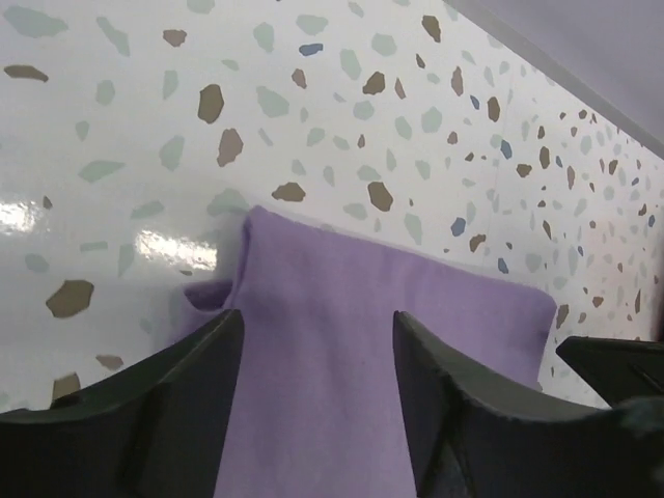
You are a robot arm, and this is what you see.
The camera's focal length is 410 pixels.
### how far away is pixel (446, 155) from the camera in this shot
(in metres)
0.285 m.

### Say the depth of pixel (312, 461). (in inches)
9.1 in.

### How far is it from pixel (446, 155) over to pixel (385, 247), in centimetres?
8.6 cm.

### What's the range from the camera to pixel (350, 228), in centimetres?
24.5 cm.

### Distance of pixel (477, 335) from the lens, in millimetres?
298 mm.

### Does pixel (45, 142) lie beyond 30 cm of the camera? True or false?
False.

